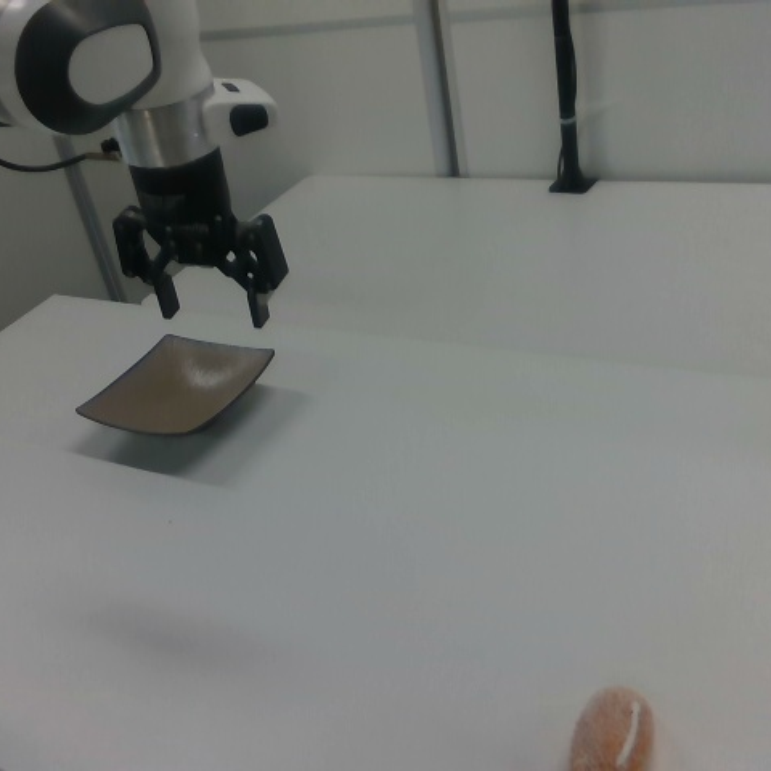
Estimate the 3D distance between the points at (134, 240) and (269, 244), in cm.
12.4
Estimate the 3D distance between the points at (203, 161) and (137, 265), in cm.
13.7
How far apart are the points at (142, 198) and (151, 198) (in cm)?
1.2
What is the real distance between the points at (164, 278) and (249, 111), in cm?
18.9
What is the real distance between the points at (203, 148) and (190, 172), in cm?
2.3
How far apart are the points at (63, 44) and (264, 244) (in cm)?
23.9
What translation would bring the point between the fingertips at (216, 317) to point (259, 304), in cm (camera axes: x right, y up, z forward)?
4.4, 0.9, -3.5
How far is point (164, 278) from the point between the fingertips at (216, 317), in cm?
5.8
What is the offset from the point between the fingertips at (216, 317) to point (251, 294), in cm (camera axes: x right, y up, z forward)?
3.8, 1.6, -4.5
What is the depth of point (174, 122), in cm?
73.6
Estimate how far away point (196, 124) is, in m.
0.747
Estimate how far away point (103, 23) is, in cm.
63.9
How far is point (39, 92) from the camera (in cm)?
63.2
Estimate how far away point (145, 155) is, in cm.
75.0
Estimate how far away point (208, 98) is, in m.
0.750
